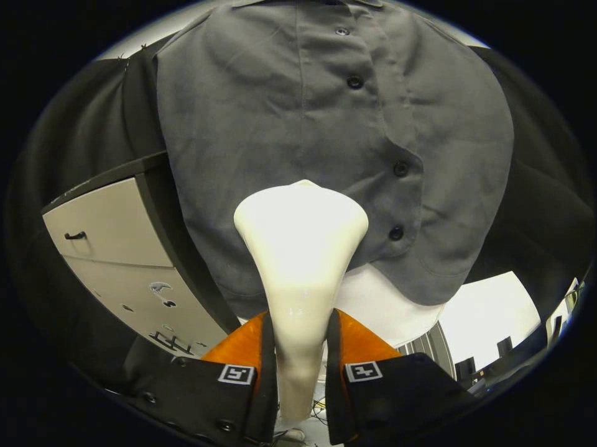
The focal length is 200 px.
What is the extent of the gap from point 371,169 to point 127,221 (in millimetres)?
304

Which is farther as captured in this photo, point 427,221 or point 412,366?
point 427,221

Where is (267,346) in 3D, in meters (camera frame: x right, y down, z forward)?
(-0.017, 0.074, 0.087)

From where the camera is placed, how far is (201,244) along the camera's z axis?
231 mm

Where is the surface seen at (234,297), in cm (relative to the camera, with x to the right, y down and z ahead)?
(-9.8, 12.8, 27.8)

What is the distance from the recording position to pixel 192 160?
17.3 cm

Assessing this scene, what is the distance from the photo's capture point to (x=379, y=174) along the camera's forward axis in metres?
0.182

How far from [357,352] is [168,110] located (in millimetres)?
262

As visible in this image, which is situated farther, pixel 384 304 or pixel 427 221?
pixel 384 304

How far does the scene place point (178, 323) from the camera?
0.396m

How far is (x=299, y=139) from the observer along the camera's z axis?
0.179 metres

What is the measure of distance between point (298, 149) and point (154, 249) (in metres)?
0.240

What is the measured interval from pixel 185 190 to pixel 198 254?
0.504 ft

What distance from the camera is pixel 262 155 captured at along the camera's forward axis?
0.186m

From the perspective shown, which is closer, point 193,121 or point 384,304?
point 193,121

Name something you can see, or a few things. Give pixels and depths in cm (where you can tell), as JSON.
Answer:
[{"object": "grey shirt", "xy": [295, 124], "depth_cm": 17.3}, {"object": "glossy cream plastic garment steamer", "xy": [300, 248]}]

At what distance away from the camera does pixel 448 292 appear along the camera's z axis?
9.84 inches

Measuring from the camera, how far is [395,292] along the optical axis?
0.257 metres
